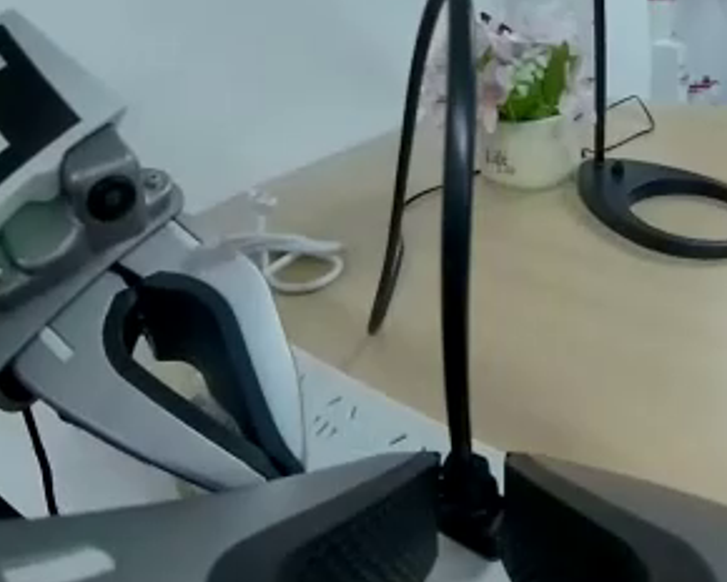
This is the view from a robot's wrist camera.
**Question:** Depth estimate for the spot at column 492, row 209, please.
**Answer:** 0.37 m

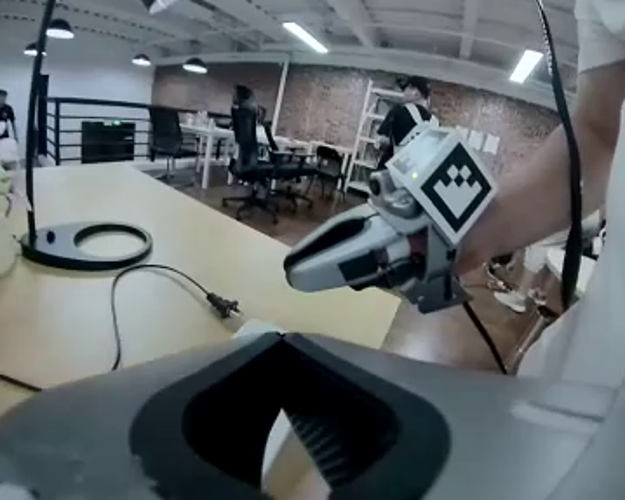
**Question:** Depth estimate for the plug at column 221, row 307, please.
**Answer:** 0.32 m

